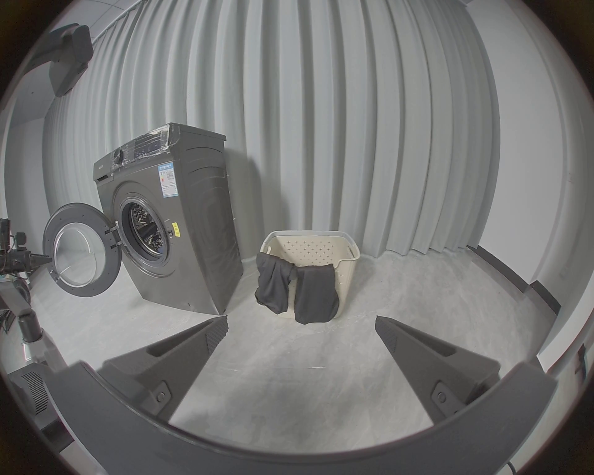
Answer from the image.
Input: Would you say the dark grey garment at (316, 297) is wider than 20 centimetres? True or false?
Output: false
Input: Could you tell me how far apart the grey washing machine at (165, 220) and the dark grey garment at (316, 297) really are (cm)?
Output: 62.9
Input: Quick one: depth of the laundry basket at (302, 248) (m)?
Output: 0.812
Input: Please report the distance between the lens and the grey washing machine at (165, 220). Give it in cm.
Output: 49.0
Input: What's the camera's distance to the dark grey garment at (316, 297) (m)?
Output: 0.567
